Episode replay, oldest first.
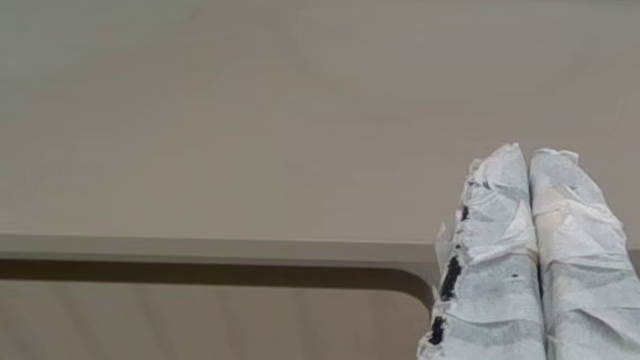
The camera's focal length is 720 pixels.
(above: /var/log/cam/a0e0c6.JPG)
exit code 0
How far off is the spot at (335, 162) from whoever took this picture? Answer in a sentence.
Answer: The spot at (335, 162) lies at roughly 428 mm from the camera.
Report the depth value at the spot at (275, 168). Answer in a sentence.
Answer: From the viewpoint of this photo, the spot at (275, 168) is 429 mm away.
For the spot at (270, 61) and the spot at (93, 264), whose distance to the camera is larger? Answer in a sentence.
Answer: Comparing how far the spot at (270, 61) and the spot at (93, 264) are from the camera, the farther is the spot at (270, 61).
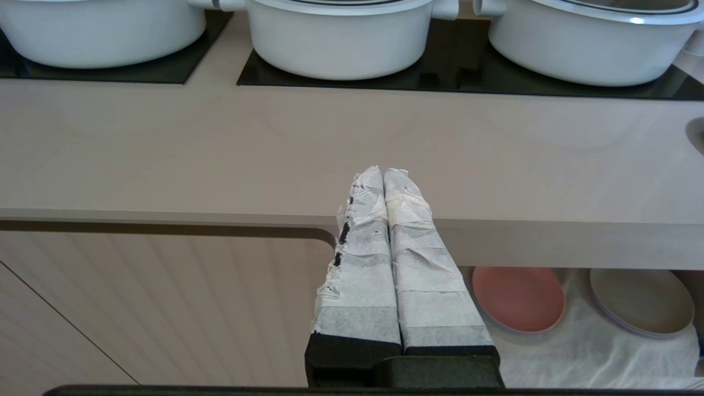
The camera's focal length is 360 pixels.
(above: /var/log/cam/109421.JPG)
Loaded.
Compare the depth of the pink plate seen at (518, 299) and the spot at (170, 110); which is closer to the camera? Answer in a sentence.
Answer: Comparing the pink plate seen at (518, 299) with the spot at (170, 110), the nearer to the camera is the spot at (170, 110).
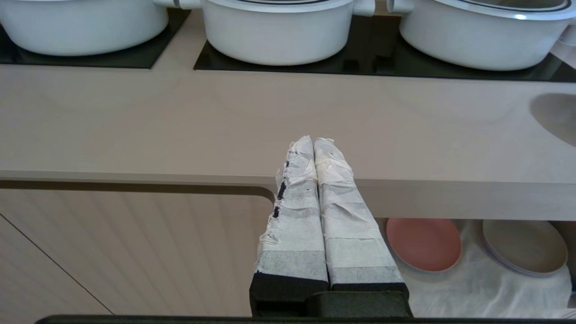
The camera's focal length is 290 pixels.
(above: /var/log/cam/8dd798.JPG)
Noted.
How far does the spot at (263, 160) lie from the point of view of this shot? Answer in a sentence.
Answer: Looking through the camera, the spot at (263, 160) is about 397 mm away.
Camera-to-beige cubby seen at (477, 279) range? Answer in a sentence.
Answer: In this image, the depth of the beige cubby seen at (477, 279) is roughly 734 mm.
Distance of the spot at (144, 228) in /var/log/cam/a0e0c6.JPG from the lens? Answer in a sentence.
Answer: The camera is separated from the spot at (144, 228) in /var/log/cam/a0e0c6.JPG by 406 mm.
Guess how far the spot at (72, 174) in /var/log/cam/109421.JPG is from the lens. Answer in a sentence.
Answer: The camera sees the spot at (72, 174) in /var/log/cam/109421.JPG at a depth of 409 mm.
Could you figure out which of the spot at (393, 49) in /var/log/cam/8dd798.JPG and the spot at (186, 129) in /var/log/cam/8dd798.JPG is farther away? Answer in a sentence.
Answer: Of the pair the spot at (393, 49) in /var/log/cam/8dd798.JPG and the spot at (186, 129) in /var/log/cam/8dd798.JPG, the one farther out is the spot at (393, 49) in /var/log/cam/8dd798.JPG.
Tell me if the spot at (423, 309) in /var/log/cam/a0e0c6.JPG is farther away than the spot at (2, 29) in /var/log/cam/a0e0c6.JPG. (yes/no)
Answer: No.
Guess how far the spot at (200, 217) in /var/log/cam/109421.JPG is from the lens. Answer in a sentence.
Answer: The spot at (200, 217) in /var/log/cam/109421.JPG appears at a camera distance of 376 mm.
